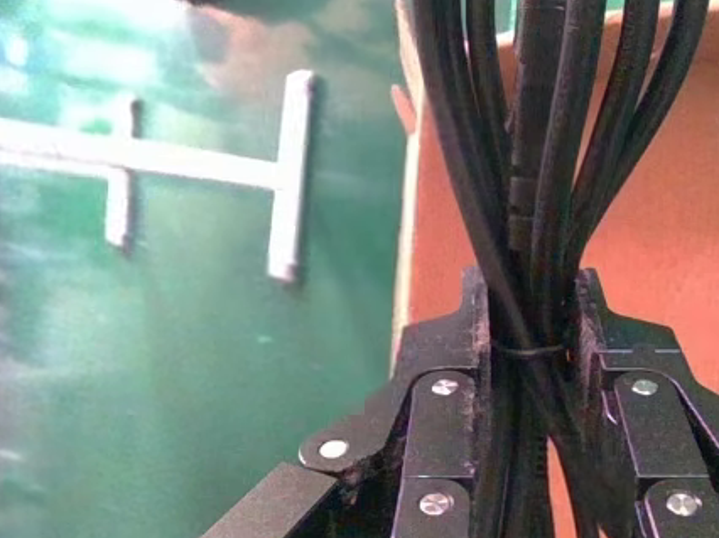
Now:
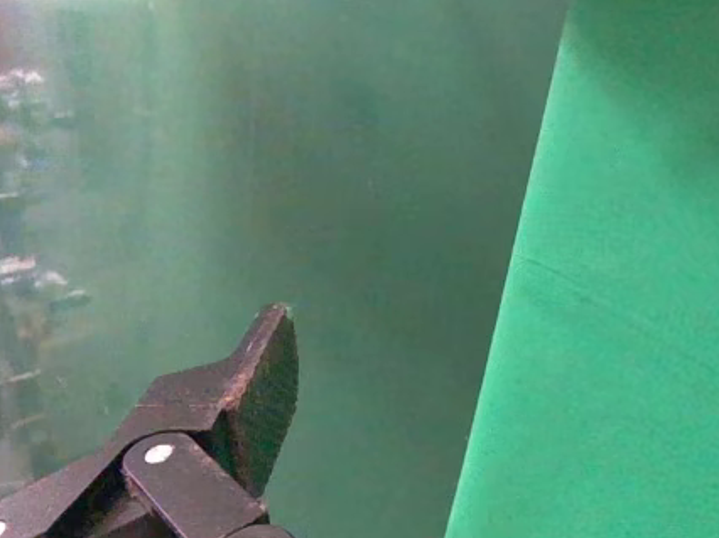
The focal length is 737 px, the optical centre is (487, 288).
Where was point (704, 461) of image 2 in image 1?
out of view
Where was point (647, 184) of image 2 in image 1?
out of view
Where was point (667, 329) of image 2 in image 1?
out of view
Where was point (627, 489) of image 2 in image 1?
out of view
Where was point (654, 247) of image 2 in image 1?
out of view
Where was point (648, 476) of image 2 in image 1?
out of view
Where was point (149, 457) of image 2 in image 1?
on the gripper
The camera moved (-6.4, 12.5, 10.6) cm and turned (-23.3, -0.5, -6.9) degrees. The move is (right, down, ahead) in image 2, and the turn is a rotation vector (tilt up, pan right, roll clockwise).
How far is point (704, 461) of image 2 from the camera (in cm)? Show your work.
Same point in image 1: out of view, so can't triangulate
Estimated depth ~ 33.1 cm
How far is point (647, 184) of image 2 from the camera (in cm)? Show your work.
Same point in image 1: out of view, so can't triangulate
Estimated depth ~ 31.6 cm
